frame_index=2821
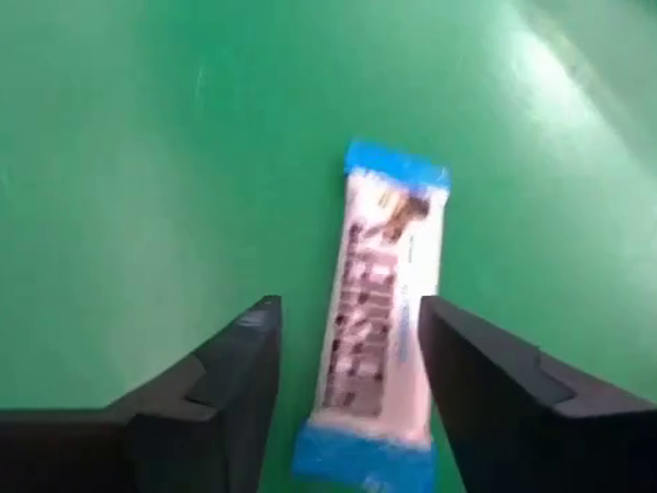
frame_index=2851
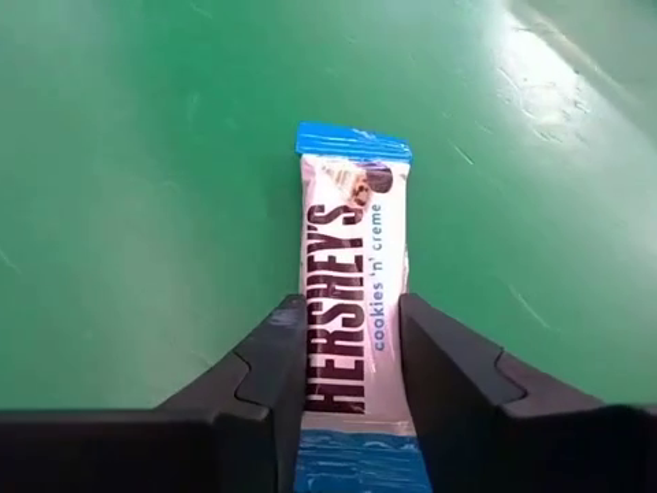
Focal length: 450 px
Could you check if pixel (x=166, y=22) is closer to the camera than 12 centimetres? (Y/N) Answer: N.
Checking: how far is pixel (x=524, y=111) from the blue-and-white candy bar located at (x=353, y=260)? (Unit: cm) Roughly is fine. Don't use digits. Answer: Eight centimetres.
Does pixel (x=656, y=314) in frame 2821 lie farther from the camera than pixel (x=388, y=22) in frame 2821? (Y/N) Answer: N.
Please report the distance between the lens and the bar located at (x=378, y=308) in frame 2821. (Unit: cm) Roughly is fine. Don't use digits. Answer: Twelve centimetres.
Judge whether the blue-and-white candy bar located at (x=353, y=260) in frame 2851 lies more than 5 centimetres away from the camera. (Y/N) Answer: Y.
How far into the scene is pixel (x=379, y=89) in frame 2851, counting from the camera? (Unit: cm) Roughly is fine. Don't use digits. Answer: Fourteen centimetres.
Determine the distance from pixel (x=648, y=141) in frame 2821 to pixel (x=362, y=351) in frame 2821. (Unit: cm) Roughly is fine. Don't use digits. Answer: Fourteen centimetres.
